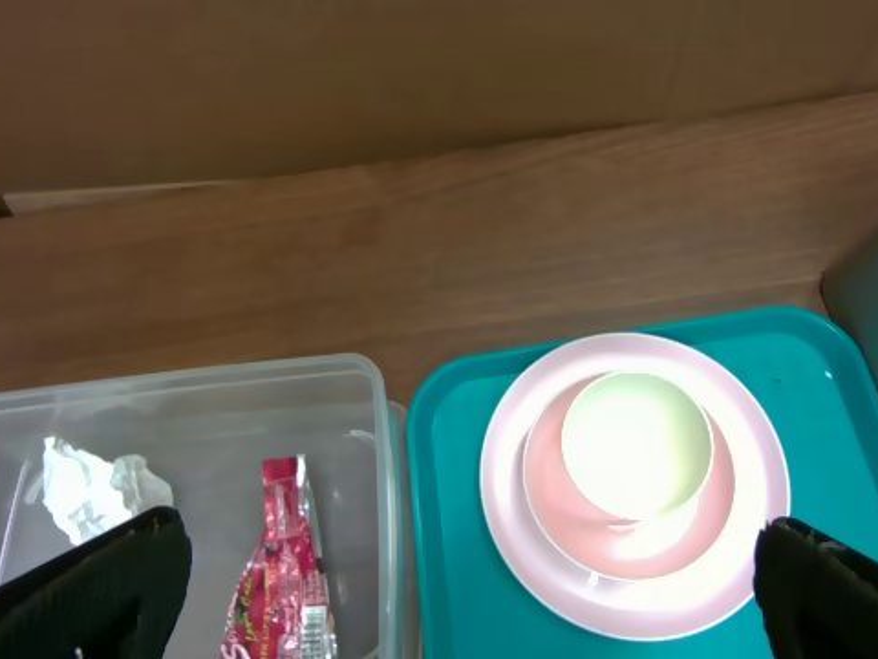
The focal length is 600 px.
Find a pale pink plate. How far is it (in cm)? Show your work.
Position in the image: (653, 610)
Edge pixels: (570, 620), (691, 351)
Size in pixels = sqrt((691 - 570)^2 + (620 - 351)^2) = 295 px
Real size ≈ 18.2 cm
Distance from the camera = focal length * real size / size in pixels = 600 * 18.2 / 295 = 37.0 cm
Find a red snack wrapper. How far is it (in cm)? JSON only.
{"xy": [280, 625], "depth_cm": 35.8}
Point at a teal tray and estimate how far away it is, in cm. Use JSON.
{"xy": [789, 354], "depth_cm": 40.2}
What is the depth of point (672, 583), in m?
0.35
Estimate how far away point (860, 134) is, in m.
0.47
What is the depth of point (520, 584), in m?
0.37
